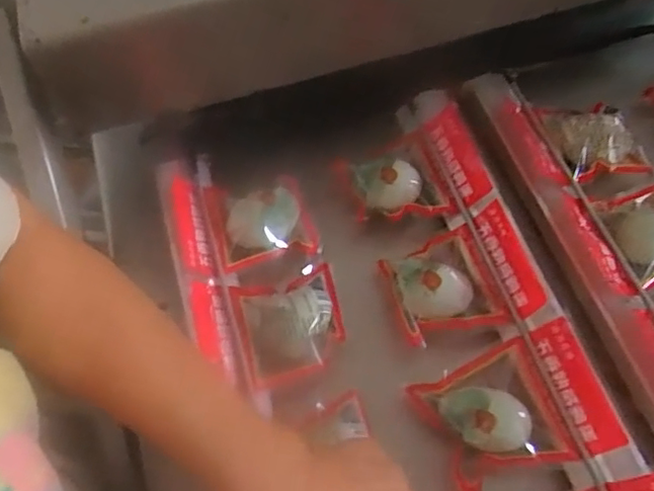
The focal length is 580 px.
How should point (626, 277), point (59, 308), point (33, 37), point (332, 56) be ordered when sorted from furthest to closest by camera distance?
point (332, 56)
point (626, 277)
point (33, 37)
point (59, 308)

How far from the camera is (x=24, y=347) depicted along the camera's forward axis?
0.272 meters

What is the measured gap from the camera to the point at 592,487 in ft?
1.230

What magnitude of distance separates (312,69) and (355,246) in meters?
0.152

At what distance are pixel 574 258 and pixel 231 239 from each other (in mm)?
266

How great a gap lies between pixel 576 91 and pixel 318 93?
0.843 feet

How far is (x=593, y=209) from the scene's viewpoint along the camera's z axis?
0.465 m

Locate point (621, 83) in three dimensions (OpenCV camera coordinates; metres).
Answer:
(0.296, -0.163, 0.602)

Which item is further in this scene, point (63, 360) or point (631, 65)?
point (631, 65)

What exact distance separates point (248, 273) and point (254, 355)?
0.222ft

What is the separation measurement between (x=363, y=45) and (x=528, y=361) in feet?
0.920

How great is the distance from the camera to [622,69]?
1.932ft

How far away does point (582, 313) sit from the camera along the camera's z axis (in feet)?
1.470

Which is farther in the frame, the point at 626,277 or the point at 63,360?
the point at 626,277

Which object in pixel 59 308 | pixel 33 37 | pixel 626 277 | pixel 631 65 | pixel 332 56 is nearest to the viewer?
pixel 59 308

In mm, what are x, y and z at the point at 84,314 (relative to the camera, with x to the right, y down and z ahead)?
(-121, 34, 282)

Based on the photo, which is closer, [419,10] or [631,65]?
[419,10]

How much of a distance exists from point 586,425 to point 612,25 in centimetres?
43.8

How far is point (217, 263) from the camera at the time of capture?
0.455m

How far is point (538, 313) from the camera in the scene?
0.424m

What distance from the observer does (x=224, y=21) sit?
42.1cm

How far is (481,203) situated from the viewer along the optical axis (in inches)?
18.25

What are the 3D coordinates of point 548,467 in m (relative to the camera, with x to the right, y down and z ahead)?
(0.146, 0.147, 0.386)
